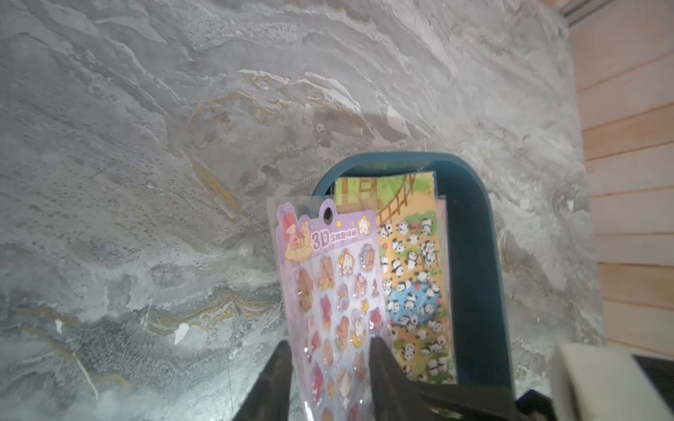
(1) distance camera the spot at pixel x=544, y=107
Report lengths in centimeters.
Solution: Approximately 36.5 cm.
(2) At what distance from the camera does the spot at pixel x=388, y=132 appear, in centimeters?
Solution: The depth is 23.7 cm.
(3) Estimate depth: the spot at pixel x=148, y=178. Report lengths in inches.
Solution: Roughly 6.1 in.
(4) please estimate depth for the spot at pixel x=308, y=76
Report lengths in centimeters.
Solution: I'd estimate 20.6 cm.
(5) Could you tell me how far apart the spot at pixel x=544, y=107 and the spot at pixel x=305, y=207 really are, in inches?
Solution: Straight line: 17.5 in.
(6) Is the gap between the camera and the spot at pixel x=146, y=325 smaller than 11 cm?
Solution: No.
